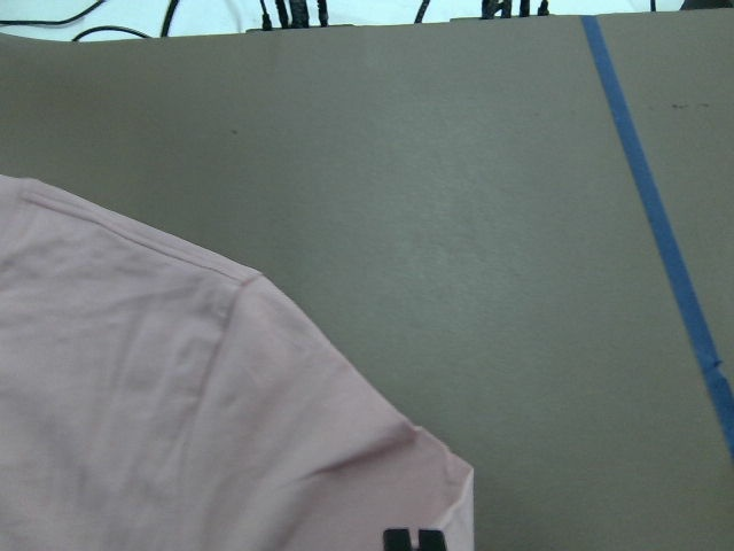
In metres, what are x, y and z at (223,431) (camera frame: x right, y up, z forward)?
(-0.061, -0.066, 0.221)

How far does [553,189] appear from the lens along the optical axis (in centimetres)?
27.5

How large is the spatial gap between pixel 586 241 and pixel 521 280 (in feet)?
0.134

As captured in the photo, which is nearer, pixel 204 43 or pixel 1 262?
pixel 1 262

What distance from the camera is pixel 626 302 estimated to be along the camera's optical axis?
24.7 cm

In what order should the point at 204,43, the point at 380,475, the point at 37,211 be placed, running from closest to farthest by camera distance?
the point at 380,475
the point at 37,211
the point at 204,43

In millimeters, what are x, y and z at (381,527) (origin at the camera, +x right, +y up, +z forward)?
(5, -98, 205)

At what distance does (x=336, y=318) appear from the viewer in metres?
0.244

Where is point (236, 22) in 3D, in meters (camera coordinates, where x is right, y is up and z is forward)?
(-0.121, 0.232, 0.489)

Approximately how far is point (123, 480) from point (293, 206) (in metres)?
0.144

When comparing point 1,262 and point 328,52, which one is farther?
point 328,52

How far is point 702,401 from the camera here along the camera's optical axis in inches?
8.93

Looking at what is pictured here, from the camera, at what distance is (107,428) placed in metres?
0.222

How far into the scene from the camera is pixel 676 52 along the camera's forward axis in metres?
0.319

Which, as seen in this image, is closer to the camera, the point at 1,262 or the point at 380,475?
the point at 380,475

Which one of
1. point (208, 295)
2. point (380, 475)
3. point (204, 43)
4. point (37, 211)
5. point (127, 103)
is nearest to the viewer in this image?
point (380, 475)

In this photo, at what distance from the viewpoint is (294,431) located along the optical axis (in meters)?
0.221

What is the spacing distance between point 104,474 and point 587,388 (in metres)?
0.204

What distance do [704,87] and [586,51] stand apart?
7.0cm

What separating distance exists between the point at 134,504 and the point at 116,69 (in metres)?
0.243

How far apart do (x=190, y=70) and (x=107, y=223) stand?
10.9cm

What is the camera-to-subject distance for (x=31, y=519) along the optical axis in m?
0.207

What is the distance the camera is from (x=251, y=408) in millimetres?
226
